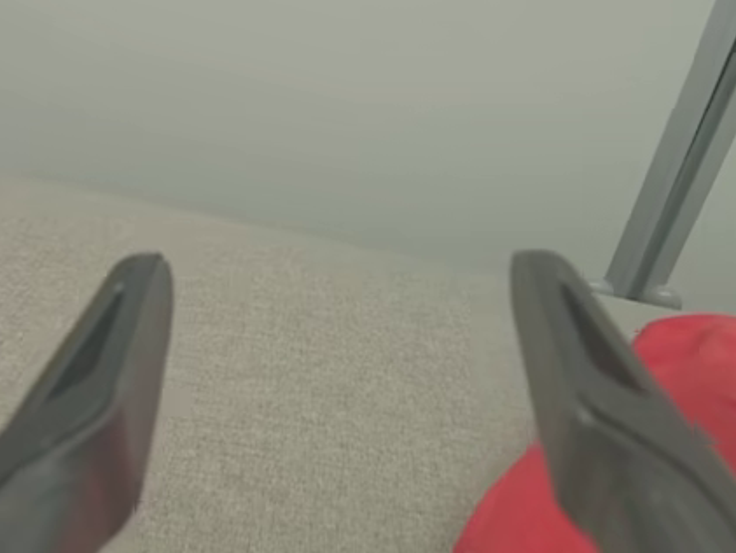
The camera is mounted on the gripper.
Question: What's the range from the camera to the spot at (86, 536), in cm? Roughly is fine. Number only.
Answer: 8

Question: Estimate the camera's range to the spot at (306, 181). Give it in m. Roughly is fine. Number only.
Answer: 0.76

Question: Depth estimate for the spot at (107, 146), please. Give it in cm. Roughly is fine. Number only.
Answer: 75

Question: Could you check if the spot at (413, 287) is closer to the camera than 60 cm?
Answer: yes

